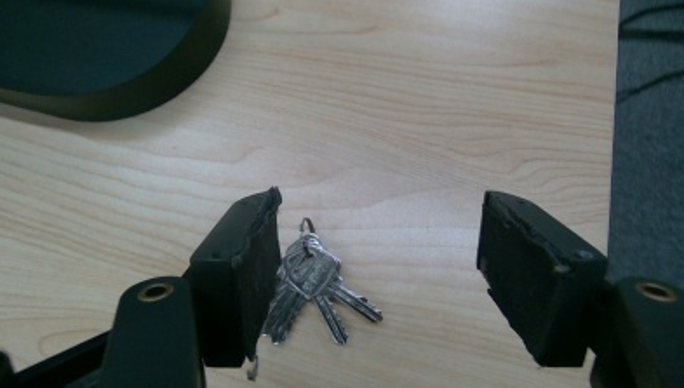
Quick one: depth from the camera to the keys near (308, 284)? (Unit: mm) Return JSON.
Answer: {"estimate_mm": 191}
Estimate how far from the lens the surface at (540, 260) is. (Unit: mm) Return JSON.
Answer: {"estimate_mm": 76}
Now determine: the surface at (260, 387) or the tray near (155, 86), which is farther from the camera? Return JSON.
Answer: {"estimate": "tray near (155, 86)"}
